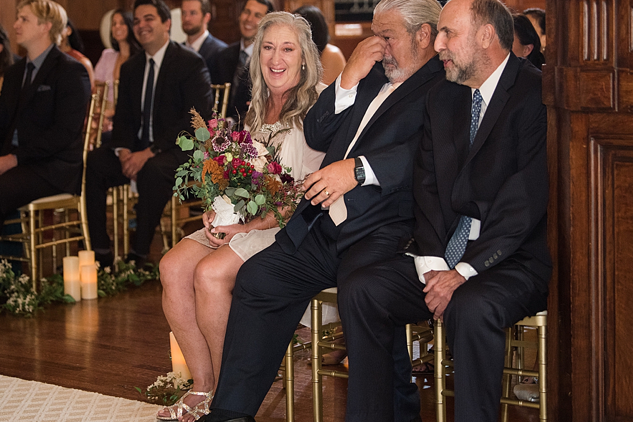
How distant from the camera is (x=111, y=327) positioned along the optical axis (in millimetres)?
5202

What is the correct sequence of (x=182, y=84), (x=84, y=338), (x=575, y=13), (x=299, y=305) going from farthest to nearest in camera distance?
1. (x=182, y=84)
2. (x=84, y=338)
3. (x=299, y=305)
4. (x=575, y=13)

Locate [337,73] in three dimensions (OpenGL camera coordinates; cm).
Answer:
(14, 92, -669)

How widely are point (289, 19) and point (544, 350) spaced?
1679 mm

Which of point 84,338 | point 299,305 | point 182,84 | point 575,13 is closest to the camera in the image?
point 575,13

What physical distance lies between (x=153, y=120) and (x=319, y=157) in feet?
9.26

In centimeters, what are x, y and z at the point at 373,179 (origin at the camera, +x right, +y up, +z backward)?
(20, 11, -357)

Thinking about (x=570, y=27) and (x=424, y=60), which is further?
(x=424, y=60)

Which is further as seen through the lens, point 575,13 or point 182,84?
point 182,84

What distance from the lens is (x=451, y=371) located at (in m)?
4.09

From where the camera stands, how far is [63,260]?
581cm

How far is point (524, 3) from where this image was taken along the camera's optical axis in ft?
47.8

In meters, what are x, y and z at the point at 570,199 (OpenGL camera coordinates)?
(0.78, 0.04, -3.11)

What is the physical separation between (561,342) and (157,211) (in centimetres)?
367

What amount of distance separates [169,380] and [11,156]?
2.31 m

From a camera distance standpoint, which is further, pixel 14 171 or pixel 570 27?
pixel 14 171

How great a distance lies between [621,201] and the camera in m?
3.03

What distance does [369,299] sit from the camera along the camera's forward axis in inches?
130

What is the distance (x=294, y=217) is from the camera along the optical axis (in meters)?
3.68

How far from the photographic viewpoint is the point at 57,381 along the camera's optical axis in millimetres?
4353

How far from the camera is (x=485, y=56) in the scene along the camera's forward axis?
339 centimetres

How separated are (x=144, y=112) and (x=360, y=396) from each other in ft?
12.6

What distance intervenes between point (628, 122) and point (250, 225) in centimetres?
149
